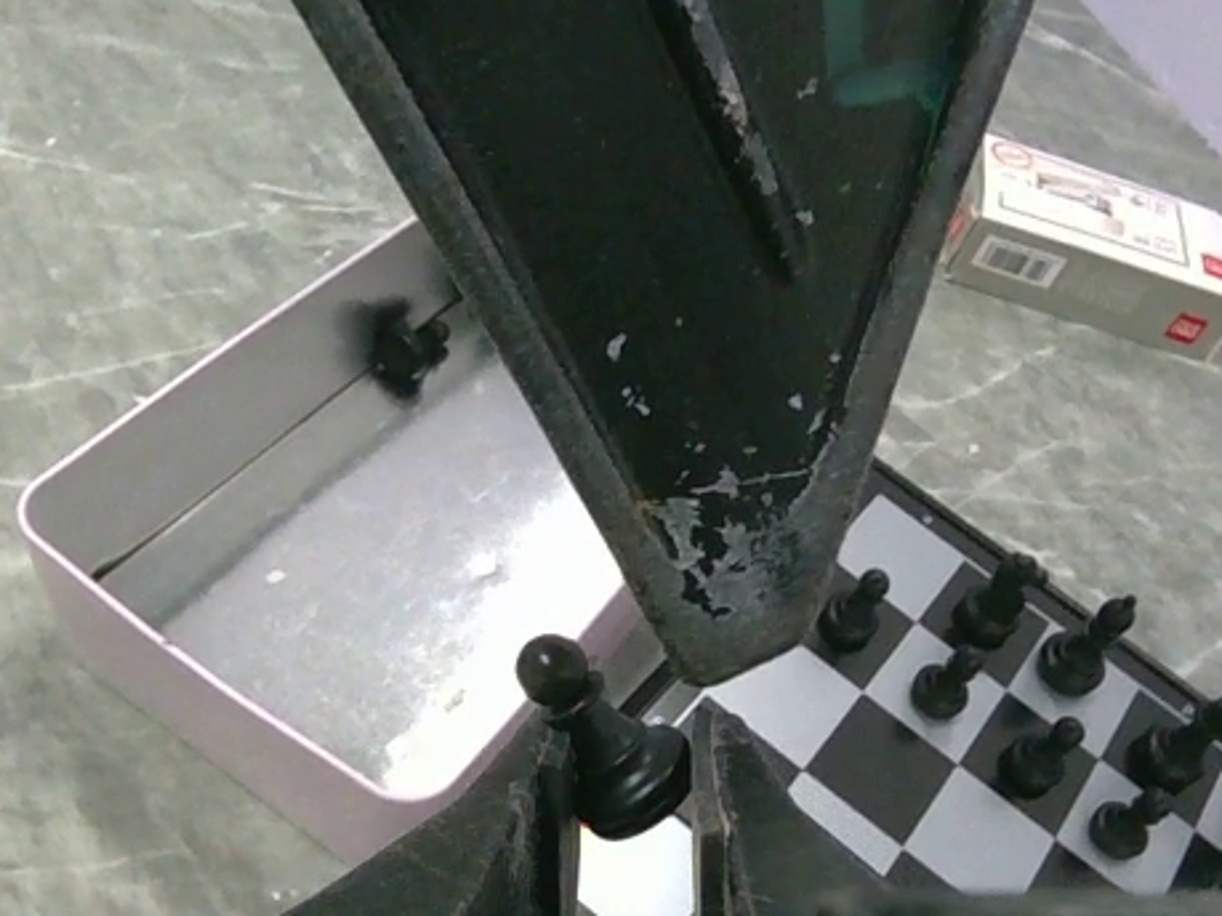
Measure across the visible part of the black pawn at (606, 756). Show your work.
Actual size: about 2.3 cm
Opposite edges: (520, 684), (671, 811)
Apparent size = sqrt((671 - 520)^2 + (811 - 684)^2) = 197 px
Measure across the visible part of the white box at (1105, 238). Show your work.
Actual size: about 5.9 cm
Opposite edges: (1077, 322), (1125, 181)
Apparent size = sqrt((1125 - 1077)^2 + (322 - 181)^2) = 149 px
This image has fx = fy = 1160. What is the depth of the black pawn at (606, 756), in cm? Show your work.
Distance = focal length * actual size / apparent size = 1160 * 2.3 / 197 = 13.5 cm
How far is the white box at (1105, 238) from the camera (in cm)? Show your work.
Distance = focal length * actual size / apparent size = 1160 * 5.9 / 149 = 45.9 cm
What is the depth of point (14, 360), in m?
0.32
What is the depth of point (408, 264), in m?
0.33
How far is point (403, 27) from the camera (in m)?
0.08
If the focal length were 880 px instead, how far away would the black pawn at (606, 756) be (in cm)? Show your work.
Distance = focal length * actual size / apparent size = 880 * 2.3 / 197 = 10.3 cm
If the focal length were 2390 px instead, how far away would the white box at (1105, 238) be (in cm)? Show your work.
Distance = focal length * actual size / apparent size = 2390 * 5.9 / 149 = 94.6 cm
